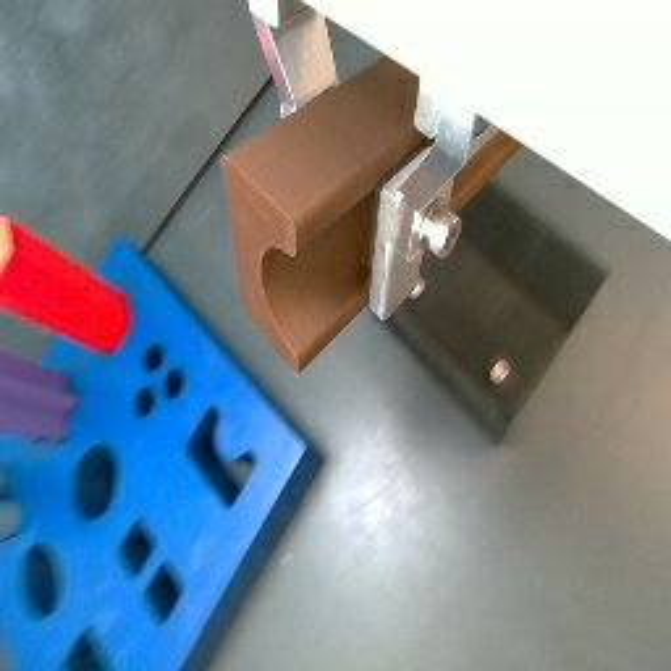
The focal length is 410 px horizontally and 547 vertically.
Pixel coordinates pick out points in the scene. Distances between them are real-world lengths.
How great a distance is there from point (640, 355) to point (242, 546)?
0.28 metres

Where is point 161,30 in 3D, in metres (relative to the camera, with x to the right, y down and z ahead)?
(-0.152, -0.211, 0.370)

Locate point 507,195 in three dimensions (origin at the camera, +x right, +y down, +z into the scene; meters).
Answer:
(0.124, -0.074, 0.282)

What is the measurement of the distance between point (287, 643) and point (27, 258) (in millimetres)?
261

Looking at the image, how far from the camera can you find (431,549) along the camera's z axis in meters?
0.28

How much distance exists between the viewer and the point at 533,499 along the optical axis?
27.1 centimetres

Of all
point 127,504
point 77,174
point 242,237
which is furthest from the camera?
point 77,174

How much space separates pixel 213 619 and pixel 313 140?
254 mm

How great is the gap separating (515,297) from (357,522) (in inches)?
6.60

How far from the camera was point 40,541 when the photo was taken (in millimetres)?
313

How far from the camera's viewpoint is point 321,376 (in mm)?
332

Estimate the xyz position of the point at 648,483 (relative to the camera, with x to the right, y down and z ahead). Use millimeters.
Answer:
(201, 68, 255)

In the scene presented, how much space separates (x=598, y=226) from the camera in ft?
0.97

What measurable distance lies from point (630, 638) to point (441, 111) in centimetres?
26.9

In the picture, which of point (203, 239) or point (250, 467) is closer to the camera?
point (250, 467)

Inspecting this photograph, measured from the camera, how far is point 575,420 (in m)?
0.27

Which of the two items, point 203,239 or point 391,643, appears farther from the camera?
point 203,239

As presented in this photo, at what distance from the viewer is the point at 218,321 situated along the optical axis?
0.37 metres

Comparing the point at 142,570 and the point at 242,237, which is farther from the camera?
the point at 142,570

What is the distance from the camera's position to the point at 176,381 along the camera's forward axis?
0.33 meters

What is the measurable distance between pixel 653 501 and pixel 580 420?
0.05 metres

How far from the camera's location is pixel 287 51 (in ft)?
0.40

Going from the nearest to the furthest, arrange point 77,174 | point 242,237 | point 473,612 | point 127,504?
point 242,237, point 473,612, point 127,504, point 77,174
